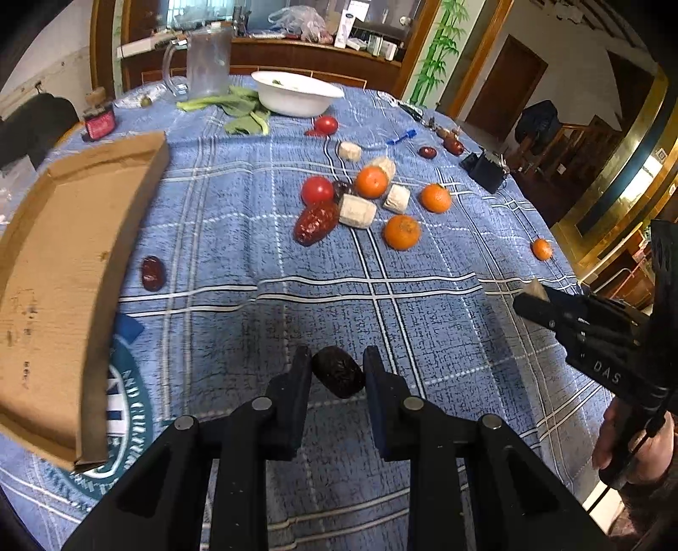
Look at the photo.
The tomato at (316, 190) — depth in centimetres? Round it. Write numbers in words.
twenty-two centimetres
width of the small red date at (318, 218) in centimetres? Round it. Write numbers in words.
three centimetres
How far is the tomato at (316, 190) away from the small red date at (318, 218) in centimetres? Round it. Write numbers in words.
four centimetres
